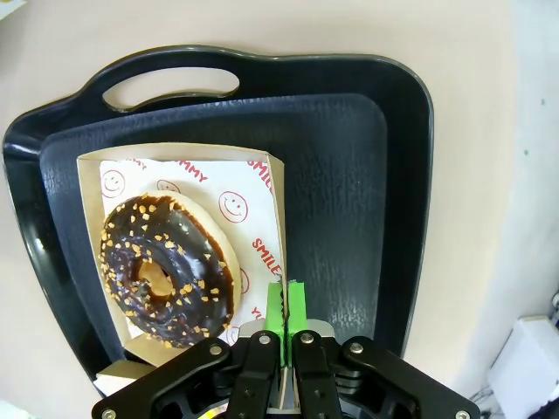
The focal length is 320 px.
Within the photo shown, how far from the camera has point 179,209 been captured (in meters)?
0.14

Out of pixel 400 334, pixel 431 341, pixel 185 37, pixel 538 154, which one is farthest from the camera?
pixel 538 154

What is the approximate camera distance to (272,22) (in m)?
0.16

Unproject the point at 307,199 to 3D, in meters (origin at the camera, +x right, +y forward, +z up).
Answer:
(0.017, 0.194, 0.010)

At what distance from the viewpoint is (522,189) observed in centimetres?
103.1

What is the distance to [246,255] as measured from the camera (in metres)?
0.16

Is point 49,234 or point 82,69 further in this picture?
point 49,234

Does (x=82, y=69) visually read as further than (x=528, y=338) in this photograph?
No

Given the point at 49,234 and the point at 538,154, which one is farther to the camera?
the point at 538,154

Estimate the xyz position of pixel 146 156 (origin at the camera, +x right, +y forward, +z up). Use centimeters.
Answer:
(-7.1, 15.6, 3.2)

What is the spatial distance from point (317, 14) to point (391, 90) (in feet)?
0.20

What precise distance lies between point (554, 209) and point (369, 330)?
1.43m

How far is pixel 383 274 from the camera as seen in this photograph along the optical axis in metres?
0.21

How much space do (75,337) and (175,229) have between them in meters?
0.20

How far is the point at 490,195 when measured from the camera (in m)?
0.19

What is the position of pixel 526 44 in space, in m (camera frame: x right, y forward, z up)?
(0.930, 0.802, 0.652)

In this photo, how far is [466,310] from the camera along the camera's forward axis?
22.6 cm

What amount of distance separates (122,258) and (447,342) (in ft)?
0.87

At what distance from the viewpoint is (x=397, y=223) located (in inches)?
7.34

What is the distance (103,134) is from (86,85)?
4.3cm

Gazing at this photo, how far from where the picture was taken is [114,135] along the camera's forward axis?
0.18 m

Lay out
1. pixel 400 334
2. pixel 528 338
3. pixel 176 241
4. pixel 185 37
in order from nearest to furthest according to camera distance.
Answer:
pixel 176 241, pixel 185 37, pixel 400 334, pixel 528 338

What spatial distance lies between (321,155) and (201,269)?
95 millimetres
